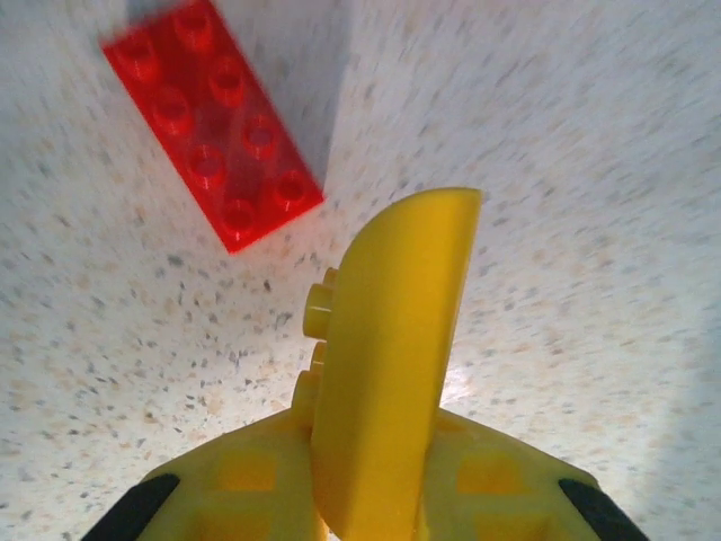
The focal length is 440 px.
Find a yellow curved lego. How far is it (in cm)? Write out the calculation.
Location: (384, 312)
Edge pixels: (324, 347), (443, 372)
Size in the image = √((443 − 324)² + (372 − 347)²) = 122 px
Physical size ≈ 1.9 cm
Distance from the camera = focal length × physical size / size in the image = 440 × 1.9 / 122 = 6.9 cm
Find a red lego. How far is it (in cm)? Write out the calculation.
Location: (181, 67)
Edge pixels: (166, 151), (264, 92)
Size in the image = √((264 − 166)² + (151 − 92)²) = 114 px
Physical size ≈ 3.0 cm
Distance from the camera = focal length × physical size / size in the image = 440 × 3.0 / 114 = 11.6 cm
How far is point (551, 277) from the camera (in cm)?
16.0
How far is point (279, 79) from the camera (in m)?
0.136
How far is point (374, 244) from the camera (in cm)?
6.6
